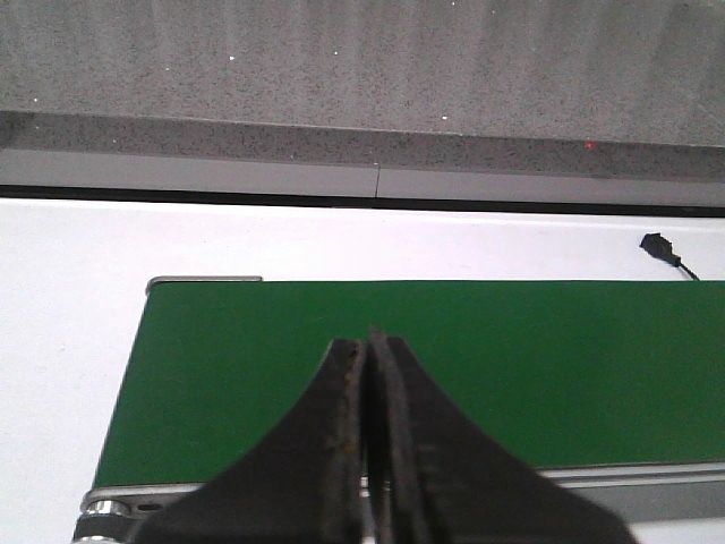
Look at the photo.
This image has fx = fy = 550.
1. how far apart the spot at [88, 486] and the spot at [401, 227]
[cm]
35.6 cm
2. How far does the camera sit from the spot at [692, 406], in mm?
346 mm
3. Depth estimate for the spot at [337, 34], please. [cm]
71.8 cm
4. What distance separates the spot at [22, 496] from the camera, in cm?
33.9 cm
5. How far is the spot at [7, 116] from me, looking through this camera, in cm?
51.1 cm
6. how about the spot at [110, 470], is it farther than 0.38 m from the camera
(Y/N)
N
